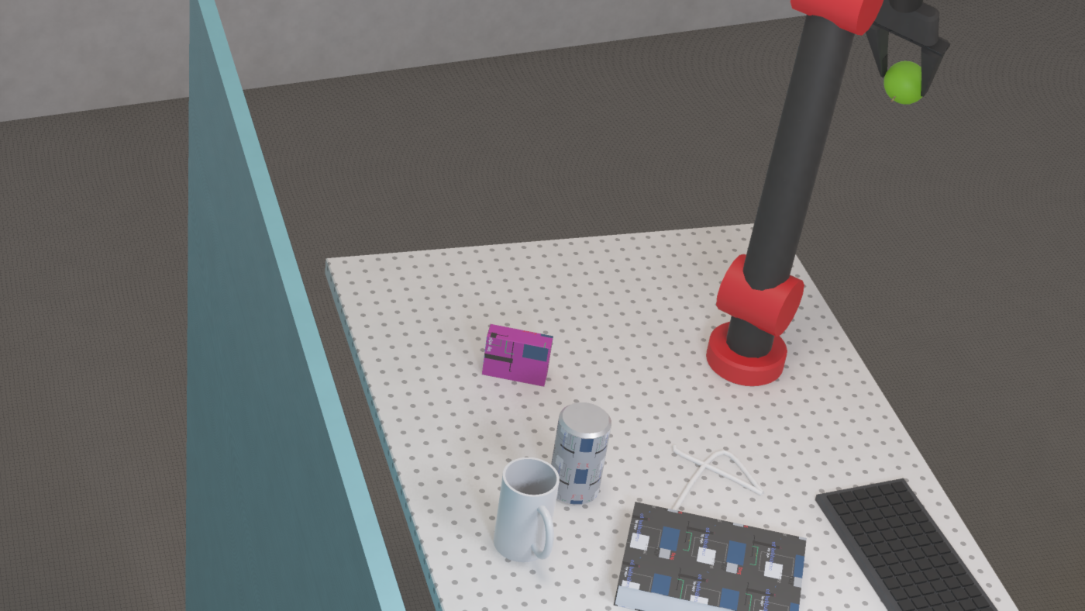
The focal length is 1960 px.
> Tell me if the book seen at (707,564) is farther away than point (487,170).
no
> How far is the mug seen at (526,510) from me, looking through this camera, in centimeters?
234 cm
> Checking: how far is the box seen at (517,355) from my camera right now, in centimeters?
263 cm
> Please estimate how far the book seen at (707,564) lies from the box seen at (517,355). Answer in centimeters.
42 cm
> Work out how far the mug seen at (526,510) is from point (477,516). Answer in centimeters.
13 cm
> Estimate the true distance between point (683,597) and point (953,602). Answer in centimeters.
35 cm
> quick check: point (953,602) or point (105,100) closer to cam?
point (953,602)
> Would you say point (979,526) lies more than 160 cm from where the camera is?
yes
